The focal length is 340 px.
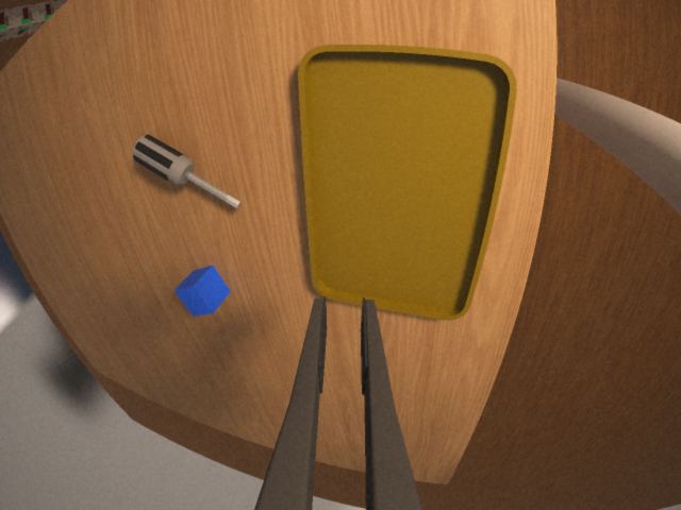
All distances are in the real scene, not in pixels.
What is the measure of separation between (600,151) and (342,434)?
3.338ft

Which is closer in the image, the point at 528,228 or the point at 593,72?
the point at 528,228

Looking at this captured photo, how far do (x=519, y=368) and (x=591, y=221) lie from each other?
0.768 m

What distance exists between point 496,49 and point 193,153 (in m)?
0.215

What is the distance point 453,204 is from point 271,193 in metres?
0.123

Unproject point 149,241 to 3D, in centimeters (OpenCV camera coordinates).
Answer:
(-19.4, -1.4, 30.5)

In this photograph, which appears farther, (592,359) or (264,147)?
(592,359)

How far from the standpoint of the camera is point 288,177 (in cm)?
22.0

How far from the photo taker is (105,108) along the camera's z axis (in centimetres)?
22.9

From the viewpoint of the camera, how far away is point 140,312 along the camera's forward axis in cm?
39.8

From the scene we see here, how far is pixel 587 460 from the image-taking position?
1.662 meters

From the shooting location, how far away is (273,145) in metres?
0.209

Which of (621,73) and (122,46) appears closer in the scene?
(122,46)

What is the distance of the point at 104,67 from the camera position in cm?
20.5

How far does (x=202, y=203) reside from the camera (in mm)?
255

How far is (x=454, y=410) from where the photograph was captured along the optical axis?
31.4cm

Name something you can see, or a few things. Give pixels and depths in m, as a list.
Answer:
- block (202, 291): 0.275 m
- tray (402, 171): 0.192 m
- screwdriver (173, 166): 0.216 m

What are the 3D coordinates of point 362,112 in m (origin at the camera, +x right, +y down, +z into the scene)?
(0.012, -0.081, 0.178)
